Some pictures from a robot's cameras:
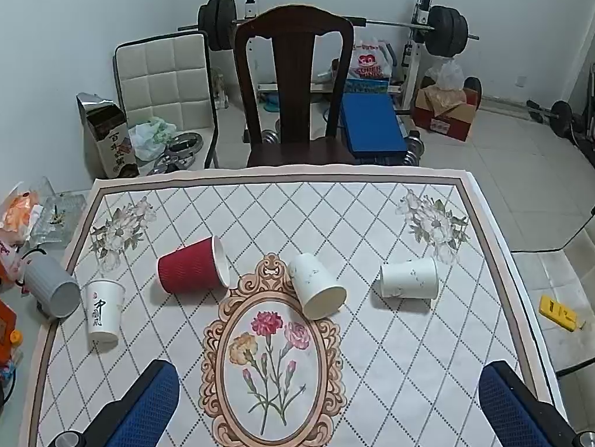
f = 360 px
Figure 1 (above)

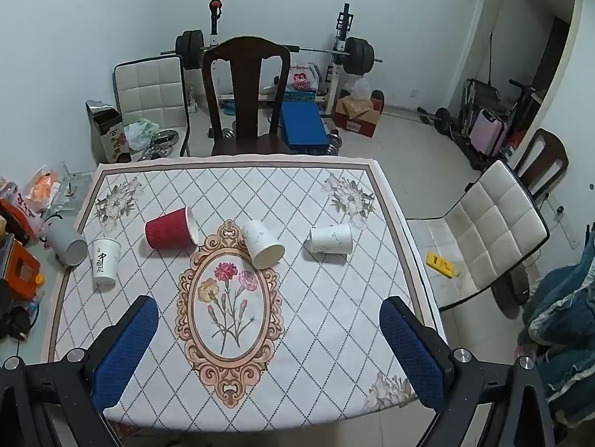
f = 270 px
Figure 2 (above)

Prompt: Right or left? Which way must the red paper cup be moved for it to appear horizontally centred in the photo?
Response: right

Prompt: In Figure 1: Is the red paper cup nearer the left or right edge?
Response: left

